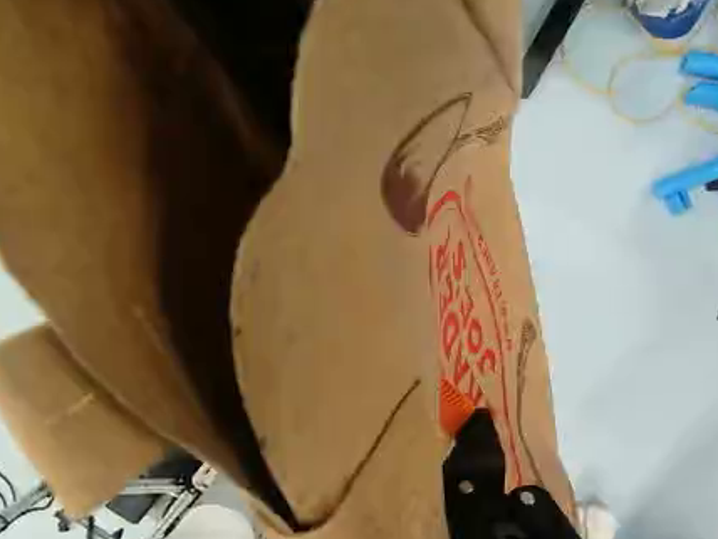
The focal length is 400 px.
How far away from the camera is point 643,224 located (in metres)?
1.151

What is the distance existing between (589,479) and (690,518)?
0.464m

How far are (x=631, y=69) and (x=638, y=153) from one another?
23.0 cm

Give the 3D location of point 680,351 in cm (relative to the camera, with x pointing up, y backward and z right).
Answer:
(-26.9, -117.1, 108.9)

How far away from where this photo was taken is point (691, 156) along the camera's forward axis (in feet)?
3.624

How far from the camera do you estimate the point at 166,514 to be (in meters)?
0.918

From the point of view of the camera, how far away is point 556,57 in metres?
1.149

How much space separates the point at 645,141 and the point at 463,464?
1368 millimetres

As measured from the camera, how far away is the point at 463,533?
100 mm

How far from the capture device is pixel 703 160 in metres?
1.099

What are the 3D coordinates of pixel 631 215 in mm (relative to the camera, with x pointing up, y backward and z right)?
(175, -1155, 845)

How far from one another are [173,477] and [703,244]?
1582 millimetres

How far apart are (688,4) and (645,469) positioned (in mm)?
1456

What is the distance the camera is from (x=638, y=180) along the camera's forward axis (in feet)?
3.742

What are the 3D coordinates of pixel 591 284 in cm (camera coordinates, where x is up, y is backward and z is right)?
(-4.2, -119.9, 74.9)

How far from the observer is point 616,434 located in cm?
123.9

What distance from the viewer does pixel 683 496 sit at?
1.223 metres
